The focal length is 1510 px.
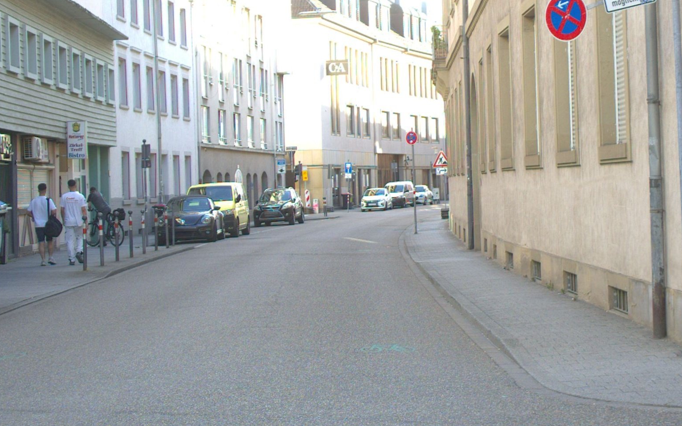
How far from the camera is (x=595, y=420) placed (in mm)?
9541

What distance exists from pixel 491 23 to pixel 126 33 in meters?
17.8

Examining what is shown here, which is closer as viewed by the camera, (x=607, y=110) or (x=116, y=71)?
(x=607, y=110)

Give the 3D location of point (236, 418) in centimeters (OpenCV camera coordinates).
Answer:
(-66, 130, 962)

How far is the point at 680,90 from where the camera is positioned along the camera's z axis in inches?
521

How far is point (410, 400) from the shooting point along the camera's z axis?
1068cm

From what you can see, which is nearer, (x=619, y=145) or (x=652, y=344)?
(x=652, y=344)

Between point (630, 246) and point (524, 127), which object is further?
point (524, 127)

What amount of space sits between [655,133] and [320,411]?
5683mm

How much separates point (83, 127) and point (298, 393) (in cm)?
3002

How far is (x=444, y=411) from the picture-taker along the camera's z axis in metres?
10.0

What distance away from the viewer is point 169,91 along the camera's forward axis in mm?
55742

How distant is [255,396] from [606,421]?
259 centimetres

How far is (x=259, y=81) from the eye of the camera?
74172mm

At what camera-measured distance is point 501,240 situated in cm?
3051

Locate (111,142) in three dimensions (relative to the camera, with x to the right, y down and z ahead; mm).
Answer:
(-6787, -2066, 44817)

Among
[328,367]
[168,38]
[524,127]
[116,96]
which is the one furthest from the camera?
[168,38]

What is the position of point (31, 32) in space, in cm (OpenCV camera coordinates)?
(-704, -407, 3437)

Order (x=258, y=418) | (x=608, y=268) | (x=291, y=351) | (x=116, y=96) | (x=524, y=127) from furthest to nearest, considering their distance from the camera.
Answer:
(x=116, y=96)
(x=524, y=127)
(x=608, y=268)
(x=291, y=351)
(x=258, y=418)

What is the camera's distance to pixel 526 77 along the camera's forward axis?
23317mm

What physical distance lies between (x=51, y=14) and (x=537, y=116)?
18.0 m

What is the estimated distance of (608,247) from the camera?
16893mm

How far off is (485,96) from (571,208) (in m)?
14.8
